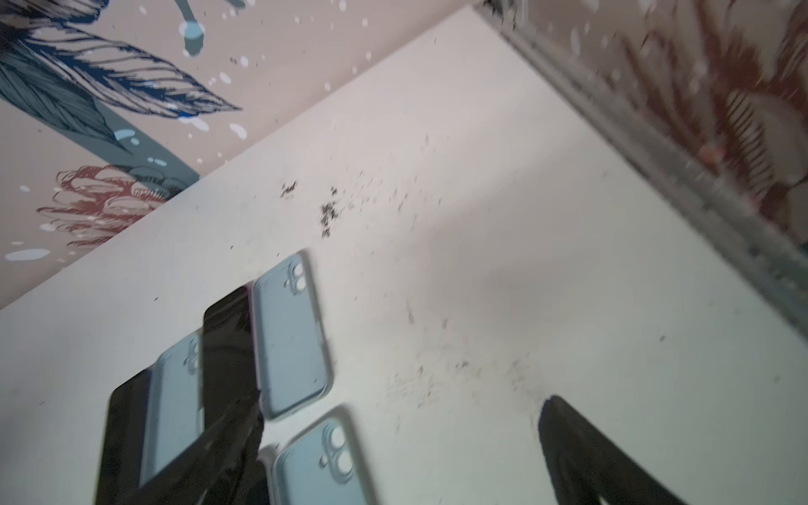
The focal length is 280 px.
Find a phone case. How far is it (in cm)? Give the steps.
Location: (287, 330)
Endpoints: (283, 260), (297, 408)
Span in the image = sqrt((297 - 283)**2 + (408 - 260)**2) = 149 px
Real span ~ 15.2 cm
Distance from the camera = focal length * real span / span in the image = 280 * 15.2 / 149 = 28.6 cm
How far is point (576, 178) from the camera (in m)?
0.251
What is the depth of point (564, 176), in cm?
25.6
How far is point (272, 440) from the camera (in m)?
0.258
